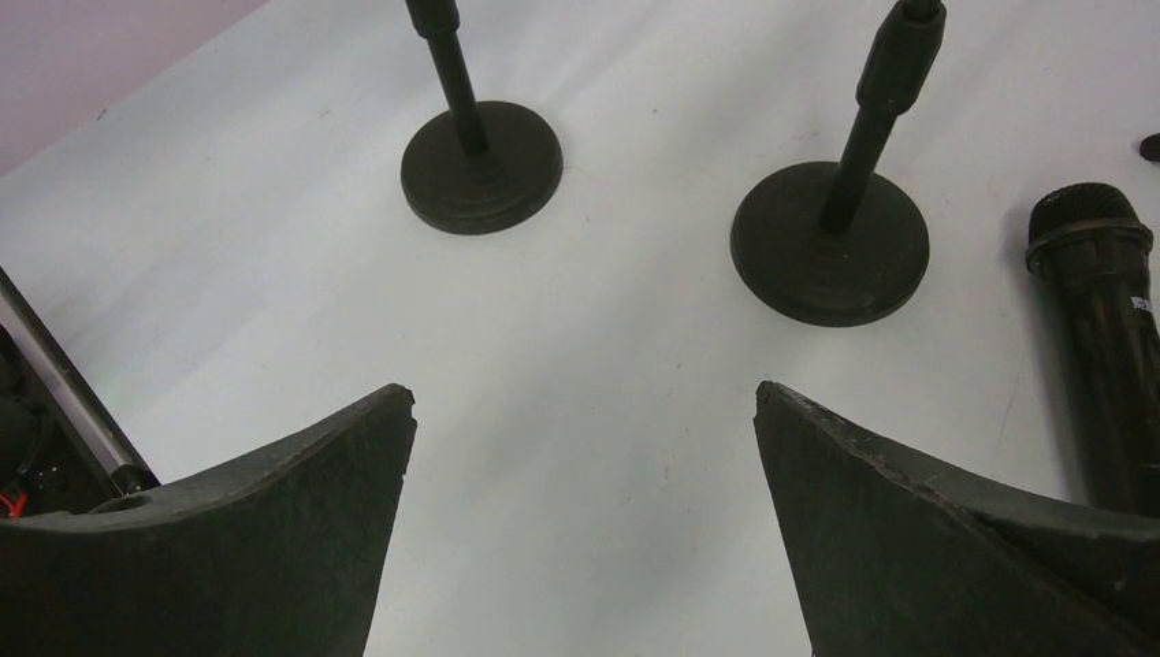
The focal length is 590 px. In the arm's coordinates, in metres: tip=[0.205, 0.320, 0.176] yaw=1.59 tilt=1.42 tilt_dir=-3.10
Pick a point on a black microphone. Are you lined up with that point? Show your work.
Black microphone: at (1089, 238)
Spot straight below the gripper: (633, 532)
Error right in the picture ≈ 0.232 m
Error up in the picture ≈ 0.123 m
Picture right, in the arm's axes = (cos(yaw), sin(yaw)) = (cos(1.59), sin(1.59)) = (-0.019, 1.000)
Picture up, in the arm's axes = (-sin(yaw), cos(yaw)) = (-1.000, -0.019)
Move = error right × picture right + error up × picture up = 0.232 × (-0.019, 1.000) + 0.123 × (-1.000, -0.019) = (-0.127, 0.230) m
New position = tip + move = (0.205, 0.320) + (-0.127, 0.230) = (0.078, 0.550) m
Distance to move = √((-0.127)² + 0.230²) = 0.263 m
Lined up (within 0.02 m)? 0.263 ≥ 0.02, so no
